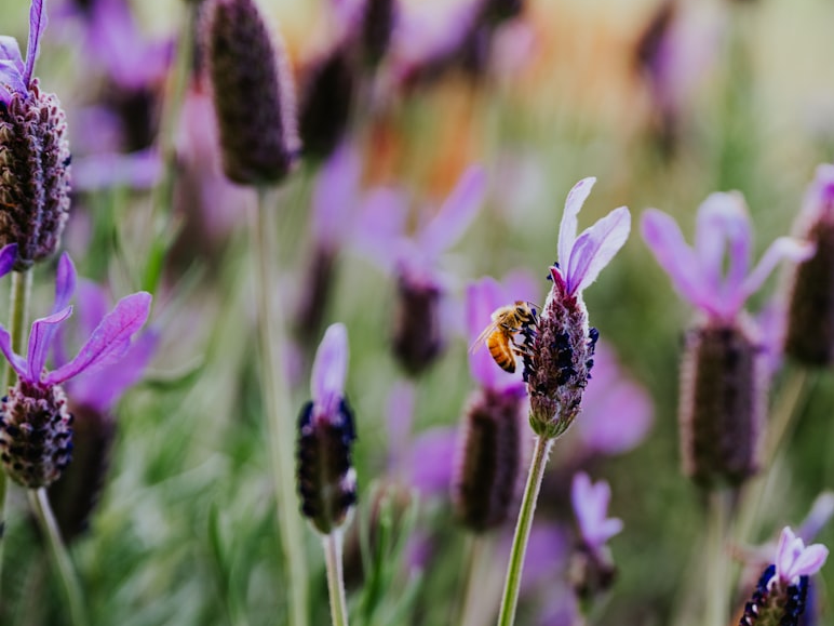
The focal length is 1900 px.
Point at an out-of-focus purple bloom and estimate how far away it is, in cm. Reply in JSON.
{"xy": [711, 254], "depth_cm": 33.3}
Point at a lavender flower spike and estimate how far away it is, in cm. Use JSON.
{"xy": [326, 437], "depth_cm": 26.5}
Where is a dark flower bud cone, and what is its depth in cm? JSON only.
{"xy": [721, 404], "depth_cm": 31.9}
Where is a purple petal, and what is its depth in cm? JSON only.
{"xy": [107, 337], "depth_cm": 25.1}
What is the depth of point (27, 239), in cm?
25.8
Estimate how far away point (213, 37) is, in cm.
30.7
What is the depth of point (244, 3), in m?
0.306
